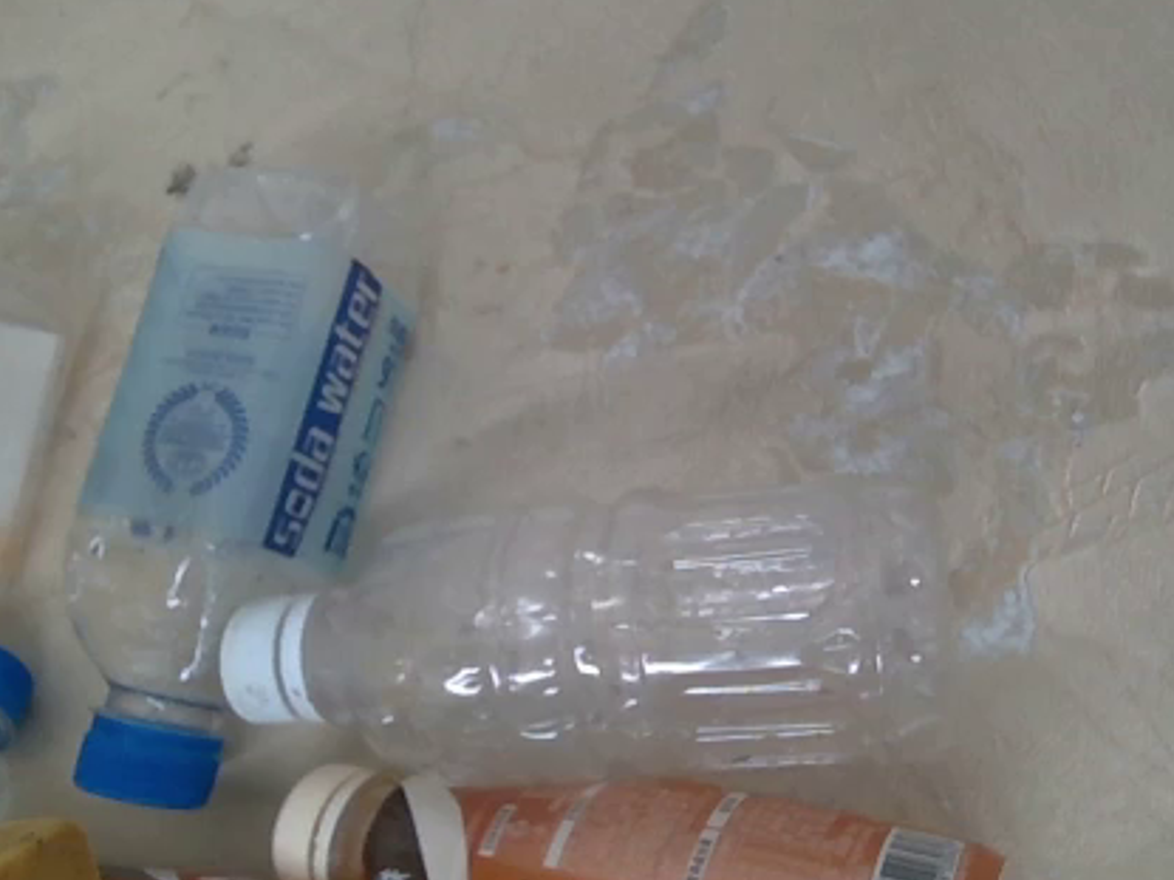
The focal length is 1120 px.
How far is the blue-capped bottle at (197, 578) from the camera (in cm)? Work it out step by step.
Actual span ≈ 16.1 cm
Edges: (128, 801), (322, 180)
Span in the image = √((322 - 128)² + (801 - 180)²) = 651 px
Depth = focal length × actual span / span in the image = 1120 × 16.1 / 651 = 27.7 cm
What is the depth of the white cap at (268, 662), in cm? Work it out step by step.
Actual span ≈ 2.8 cm
Edges: (264, 601), (273, 722)
Span in the image = √((273 - 264)² + (722 - 601)²) = 121 px
Depth = focal length × actual span / span in the image = 1120 × 2.8 / 121 = 25.9 cm
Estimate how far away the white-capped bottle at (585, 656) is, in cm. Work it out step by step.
Actual span ≈ 5.6 cm
Edges: (575, 505), (594, 774)
Span in the image = √((594 - 575)² + (774 - 505)²) = 270 px
Depth = focal length × actual span / span in the image = 1120 × 5.6 / 270 = 23.2 cm
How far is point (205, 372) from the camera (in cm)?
27.0
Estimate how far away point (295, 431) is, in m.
0.270
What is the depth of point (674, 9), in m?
0.333
